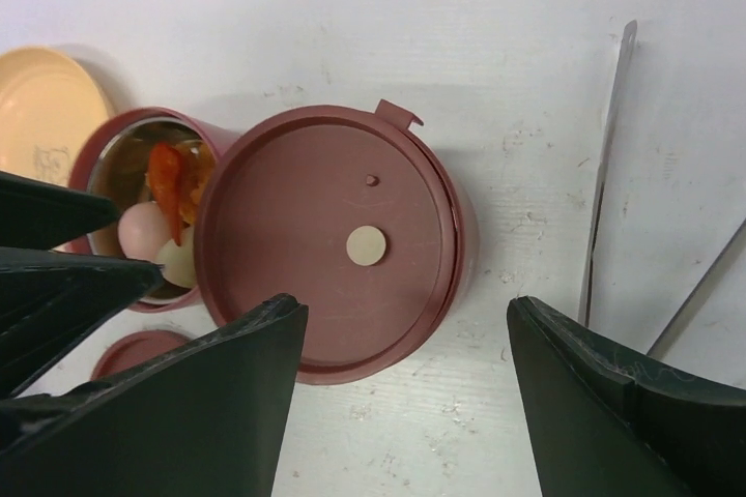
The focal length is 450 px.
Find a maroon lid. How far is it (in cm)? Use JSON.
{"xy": [326, 173], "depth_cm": 24.7}
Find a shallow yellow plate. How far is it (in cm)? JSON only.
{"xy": [42, 104], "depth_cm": 41.5}
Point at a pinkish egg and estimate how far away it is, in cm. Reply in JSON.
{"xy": [143, 228], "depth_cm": 33.8}
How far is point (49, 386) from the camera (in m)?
0.42
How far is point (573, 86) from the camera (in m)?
0.30
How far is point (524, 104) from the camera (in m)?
0.31
